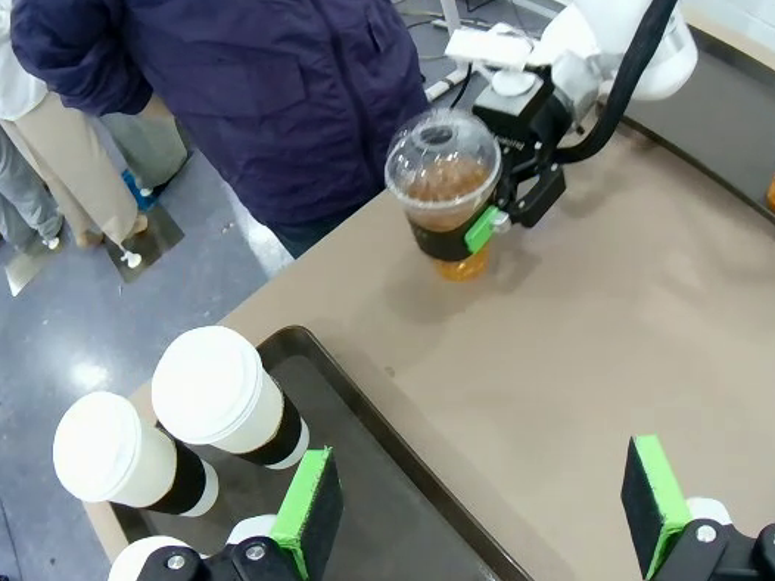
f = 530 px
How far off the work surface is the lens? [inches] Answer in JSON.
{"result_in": 19.4}
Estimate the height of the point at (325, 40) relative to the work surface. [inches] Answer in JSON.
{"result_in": 6.5}
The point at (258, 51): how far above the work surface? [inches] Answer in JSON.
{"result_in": 7.4}
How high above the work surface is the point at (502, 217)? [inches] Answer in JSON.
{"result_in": 4.5}
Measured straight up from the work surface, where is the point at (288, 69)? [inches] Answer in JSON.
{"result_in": 5.8}
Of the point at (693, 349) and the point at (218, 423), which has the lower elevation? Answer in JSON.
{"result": "point at (693, 349)"}
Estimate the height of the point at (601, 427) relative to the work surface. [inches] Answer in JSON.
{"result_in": 0.0}
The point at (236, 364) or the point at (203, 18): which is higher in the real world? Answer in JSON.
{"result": "point at (203, 18)"}
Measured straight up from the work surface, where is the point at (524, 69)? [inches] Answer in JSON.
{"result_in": 7.4}
